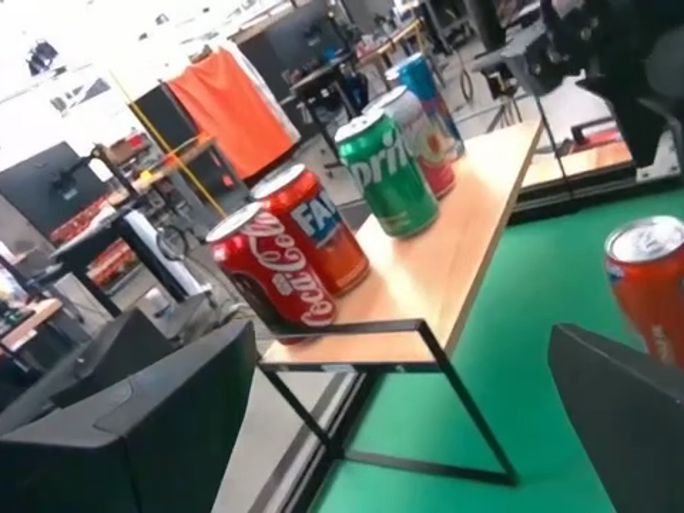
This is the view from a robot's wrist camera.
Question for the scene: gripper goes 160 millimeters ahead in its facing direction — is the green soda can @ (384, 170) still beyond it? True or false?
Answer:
true
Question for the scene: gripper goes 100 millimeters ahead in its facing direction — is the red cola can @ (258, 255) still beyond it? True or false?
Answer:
true
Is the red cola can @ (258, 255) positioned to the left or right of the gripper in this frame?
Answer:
left
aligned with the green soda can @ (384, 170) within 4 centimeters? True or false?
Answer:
true
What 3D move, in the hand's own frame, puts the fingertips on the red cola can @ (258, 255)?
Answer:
93 millimeters to the left; 66 millimeters down; 250 millimeters forward
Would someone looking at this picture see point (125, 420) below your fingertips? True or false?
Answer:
true
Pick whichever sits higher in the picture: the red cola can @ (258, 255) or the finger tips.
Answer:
the red cola can @ (258, 255)
